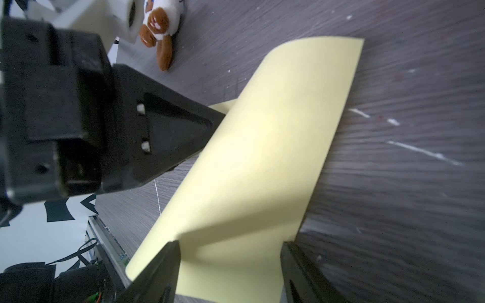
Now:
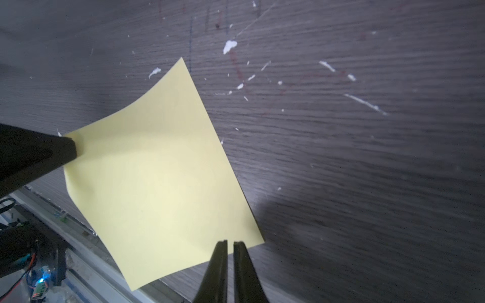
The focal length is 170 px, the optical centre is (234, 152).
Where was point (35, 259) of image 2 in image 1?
[101, 298]
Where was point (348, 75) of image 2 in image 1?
[388, 120]
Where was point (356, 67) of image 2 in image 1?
[397, 109]
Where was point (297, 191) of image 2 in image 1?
[343, 264]
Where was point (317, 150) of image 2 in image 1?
[364, 211]
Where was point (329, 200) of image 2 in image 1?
[393, 285]
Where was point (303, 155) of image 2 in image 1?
[346, 217]
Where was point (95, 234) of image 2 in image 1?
hidden
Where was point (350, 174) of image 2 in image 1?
[421, 249]
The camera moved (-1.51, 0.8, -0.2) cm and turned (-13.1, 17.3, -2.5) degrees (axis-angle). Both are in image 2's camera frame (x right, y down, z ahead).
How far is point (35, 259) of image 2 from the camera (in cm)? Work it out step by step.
Match in image 1: (101, 298)
Lens distortion: small, but non-square pixels can throw off triangulation
Depth ≈ 26.0 cm
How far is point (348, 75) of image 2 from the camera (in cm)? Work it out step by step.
Match in image 1: (388, 120)
Lens distortion: small
With the camera's turn undone = (388, 120) rotated by (13.1, -17.3, 2.5) degrees = (320, 93)
Disparity in x = 320 − 348 = -28 px
Pixels from centre = 320 − 234 = 86 px
Depth = (focal length × move right − pixels from centre × move ahead) ÷ disparity = (170 × (-1.51) − 86 × (-0.2)) ÷ (-28) = (-256.7 − (-17.2)) ÷ (-28) = -239.5 ÷ (-28) = 8.6 cm
